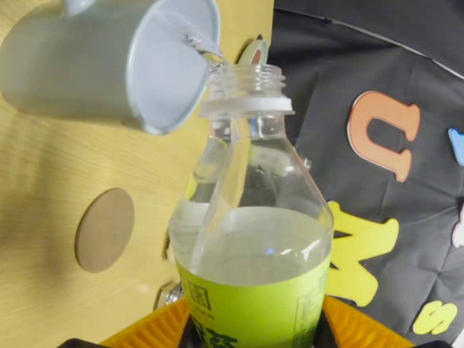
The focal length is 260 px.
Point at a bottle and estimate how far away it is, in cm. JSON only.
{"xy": [251, 278], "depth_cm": 8.2}
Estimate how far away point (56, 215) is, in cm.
19.1
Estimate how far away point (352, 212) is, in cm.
78.6
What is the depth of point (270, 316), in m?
0.087
